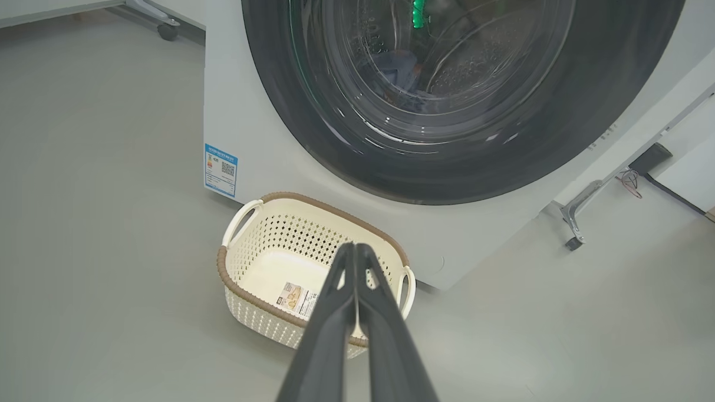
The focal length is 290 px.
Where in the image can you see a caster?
[574, 244]

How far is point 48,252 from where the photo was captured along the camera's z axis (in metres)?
0.365

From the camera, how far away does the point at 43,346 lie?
0.304 metres

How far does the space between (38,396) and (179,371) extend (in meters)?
0.143

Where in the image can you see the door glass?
[444, 63]

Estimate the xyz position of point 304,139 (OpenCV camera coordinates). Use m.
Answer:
(-0.073, -0.084, 0.408)

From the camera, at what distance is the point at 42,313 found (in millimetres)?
323

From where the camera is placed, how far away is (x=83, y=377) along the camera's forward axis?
0.308 m

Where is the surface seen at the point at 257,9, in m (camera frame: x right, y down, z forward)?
(-0.107, -0.205, 0.318)

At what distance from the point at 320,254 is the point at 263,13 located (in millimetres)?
373

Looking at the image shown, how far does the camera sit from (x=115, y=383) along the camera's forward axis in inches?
12.59

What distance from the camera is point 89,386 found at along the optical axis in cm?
30.5

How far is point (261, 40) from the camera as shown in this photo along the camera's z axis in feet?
1.097

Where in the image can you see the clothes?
(400, 69)

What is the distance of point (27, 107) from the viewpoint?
47.7cm

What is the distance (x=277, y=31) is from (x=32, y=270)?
0.431 m

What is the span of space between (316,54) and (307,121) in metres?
0.080
